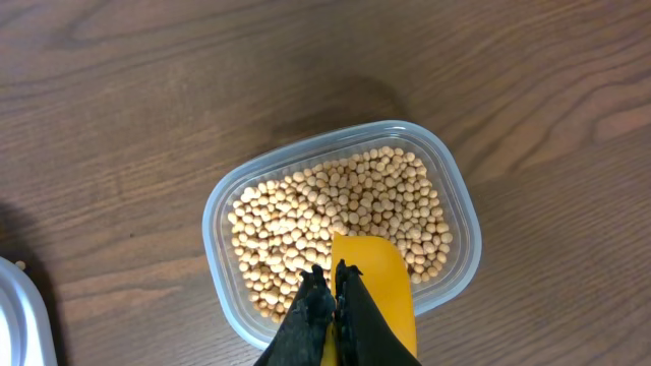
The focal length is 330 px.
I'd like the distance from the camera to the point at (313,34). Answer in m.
0.296 metres from the camera.
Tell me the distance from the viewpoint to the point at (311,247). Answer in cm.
21.2 centimetres or so.
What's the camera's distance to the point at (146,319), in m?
About 0.258 metres from the camera.
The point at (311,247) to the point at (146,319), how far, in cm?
About 15.4 centimetres.
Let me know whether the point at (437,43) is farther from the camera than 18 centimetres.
yes
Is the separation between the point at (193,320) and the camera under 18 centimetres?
no
